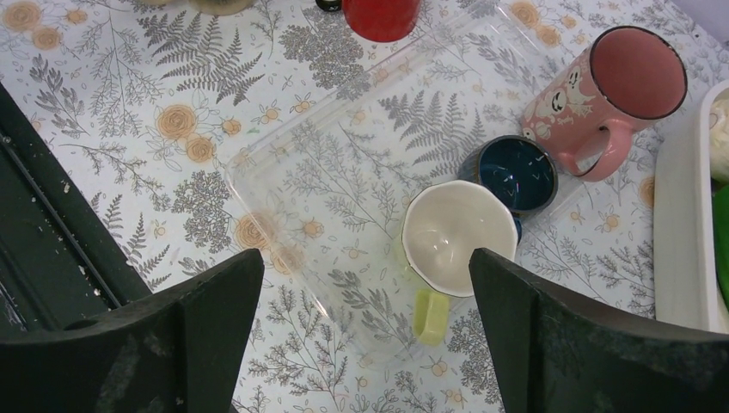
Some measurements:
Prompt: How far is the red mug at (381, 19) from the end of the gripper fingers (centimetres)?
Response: 33.6 cm

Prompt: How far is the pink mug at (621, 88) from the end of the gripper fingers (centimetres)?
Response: 31.2 cm

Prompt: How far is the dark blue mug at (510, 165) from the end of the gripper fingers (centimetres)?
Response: 27.9 cm

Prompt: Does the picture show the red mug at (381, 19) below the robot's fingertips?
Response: no

